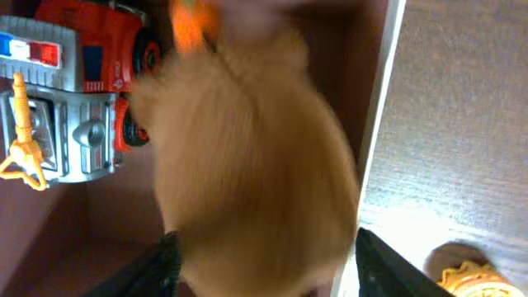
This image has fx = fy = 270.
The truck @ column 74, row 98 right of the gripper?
No.
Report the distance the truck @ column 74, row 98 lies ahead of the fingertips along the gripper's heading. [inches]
Roughly 2.2 inches.
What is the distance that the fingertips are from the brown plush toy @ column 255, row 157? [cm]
Roughly 3.2 centimetres.
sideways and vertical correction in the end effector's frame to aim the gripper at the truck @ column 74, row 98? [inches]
Left: 3.6 inches / up: 1.5 inches.
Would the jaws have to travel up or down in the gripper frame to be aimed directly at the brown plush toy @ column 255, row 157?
Up.
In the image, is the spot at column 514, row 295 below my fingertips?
Yes.
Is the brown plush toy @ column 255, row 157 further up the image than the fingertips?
Yes.
